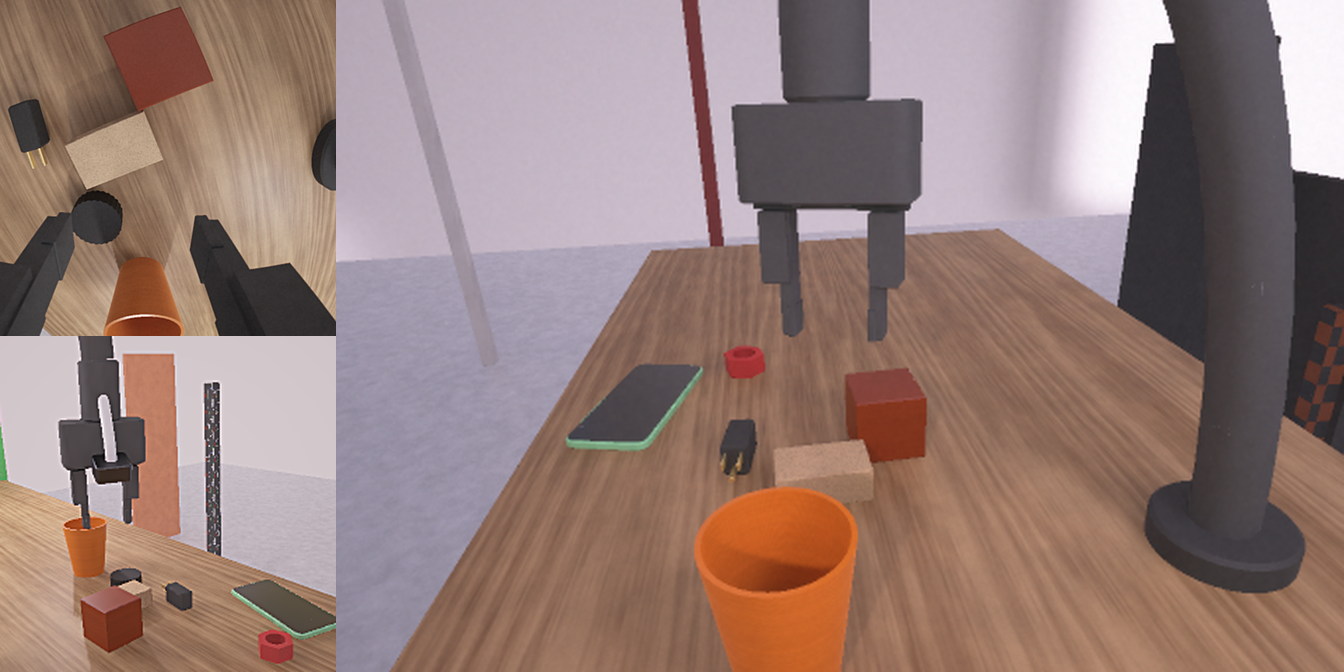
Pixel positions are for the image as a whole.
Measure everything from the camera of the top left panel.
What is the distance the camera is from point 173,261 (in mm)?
268

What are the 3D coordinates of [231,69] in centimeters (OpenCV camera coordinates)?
(6.4, -9.3, 20.3)

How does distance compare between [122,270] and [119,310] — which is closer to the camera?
[119,310]

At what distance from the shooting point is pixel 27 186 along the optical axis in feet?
0.692

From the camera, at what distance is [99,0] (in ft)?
0.538

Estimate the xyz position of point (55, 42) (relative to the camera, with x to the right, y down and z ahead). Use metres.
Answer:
(-0.098, -0.116, 0.171)

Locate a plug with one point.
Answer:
[29,128]

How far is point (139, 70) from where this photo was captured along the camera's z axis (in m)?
0.140

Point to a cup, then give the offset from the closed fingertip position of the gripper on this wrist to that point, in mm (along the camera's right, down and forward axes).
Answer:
(143, 300), offset (-5, 94, 95)

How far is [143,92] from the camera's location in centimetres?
14.6

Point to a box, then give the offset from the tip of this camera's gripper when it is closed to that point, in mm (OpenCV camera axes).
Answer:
(114, 149), offset (-30, -42, 93)

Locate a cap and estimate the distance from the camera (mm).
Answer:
(96, 218), 209 mm

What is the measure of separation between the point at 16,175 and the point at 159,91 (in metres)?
0.174

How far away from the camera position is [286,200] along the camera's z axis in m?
0.263

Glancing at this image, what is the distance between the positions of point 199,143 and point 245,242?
0.480 ft

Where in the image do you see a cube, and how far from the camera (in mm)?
[159, 57], 140 mm

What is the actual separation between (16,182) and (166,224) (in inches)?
6.70

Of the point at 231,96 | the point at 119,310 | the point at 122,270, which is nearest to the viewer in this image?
the point at 119,310

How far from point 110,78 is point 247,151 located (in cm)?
15.3

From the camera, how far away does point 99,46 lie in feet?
0.588

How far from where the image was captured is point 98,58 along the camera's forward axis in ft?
0.600
